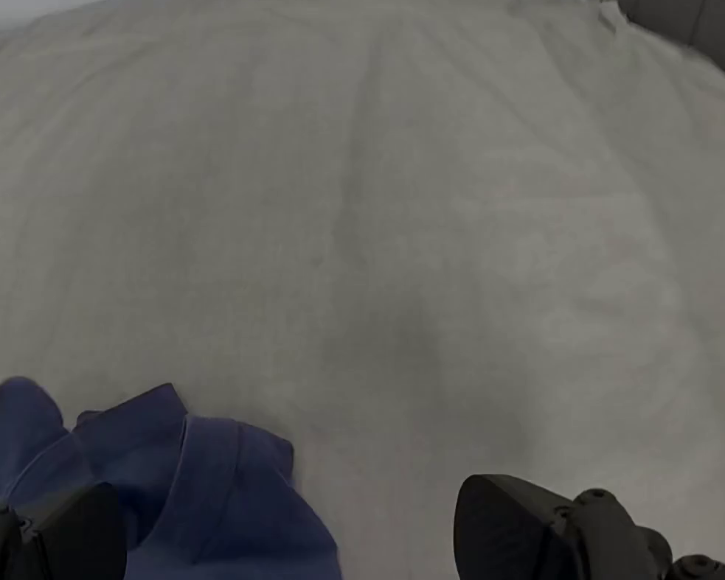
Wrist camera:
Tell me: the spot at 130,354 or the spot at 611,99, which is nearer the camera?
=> the spot at 130,354
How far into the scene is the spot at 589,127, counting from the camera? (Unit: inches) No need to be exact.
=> 12 in
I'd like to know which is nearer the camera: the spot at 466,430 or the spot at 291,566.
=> the spot at 291,566
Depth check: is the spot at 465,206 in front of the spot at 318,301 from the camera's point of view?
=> nope
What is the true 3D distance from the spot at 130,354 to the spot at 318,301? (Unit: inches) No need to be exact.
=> 4 in
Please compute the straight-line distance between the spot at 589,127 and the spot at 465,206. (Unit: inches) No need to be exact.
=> 6 in
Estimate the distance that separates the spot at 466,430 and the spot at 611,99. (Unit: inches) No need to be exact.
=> 14 in
